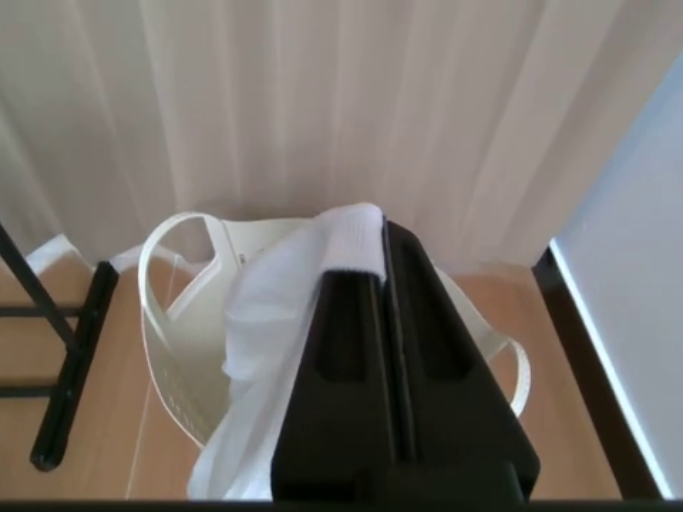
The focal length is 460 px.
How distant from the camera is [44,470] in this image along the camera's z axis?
70.5 centimetres

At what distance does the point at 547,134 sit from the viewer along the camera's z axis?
73.6 centimetres

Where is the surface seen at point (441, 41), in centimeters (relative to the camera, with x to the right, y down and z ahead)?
(13.5, -28.8, 62.5)

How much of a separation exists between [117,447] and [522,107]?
831 millimetres

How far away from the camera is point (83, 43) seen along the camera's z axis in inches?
25.83

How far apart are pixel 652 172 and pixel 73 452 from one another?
1.030 metres

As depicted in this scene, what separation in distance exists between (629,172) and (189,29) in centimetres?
73.1

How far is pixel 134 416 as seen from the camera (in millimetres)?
780

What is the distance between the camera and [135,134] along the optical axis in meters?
0.742

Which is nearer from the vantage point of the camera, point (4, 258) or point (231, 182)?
point (4, 258)

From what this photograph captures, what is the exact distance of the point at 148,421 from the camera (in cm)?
77.5

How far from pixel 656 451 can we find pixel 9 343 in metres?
1.109

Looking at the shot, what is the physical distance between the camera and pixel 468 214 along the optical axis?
87.8cm

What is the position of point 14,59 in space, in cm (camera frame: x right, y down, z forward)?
(-43.8, -26.4, 61.7)

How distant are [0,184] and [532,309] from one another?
1061 mm

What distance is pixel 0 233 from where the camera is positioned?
0.592 meters

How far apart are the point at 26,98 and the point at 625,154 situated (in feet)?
3.101

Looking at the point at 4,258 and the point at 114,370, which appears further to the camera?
the point at 114,370

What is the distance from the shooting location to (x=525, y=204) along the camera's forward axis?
0.854 metres

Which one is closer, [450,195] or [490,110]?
[490,110]

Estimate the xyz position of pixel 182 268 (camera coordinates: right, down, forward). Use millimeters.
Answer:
(-333, 26, 977)
